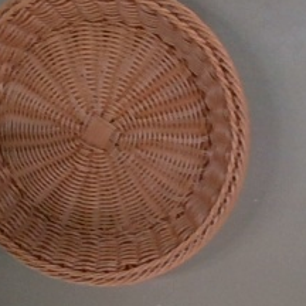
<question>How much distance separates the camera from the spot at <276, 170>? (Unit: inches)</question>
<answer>Around 21.9 inches</answer>
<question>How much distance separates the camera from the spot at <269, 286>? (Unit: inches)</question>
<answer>Around 22.8 inches</answer>
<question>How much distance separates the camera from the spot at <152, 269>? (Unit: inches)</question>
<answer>Around 20.9 inches</answer>
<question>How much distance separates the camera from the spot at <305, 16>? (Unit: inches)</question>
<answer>Around 20.8 inches</answer>
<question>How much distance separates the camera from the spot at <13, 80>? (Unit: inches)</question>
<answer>Around 22.0 inches</answer>
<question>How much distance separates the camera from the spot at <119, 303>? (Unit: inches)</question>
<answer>Around 23.7 inches</answer>
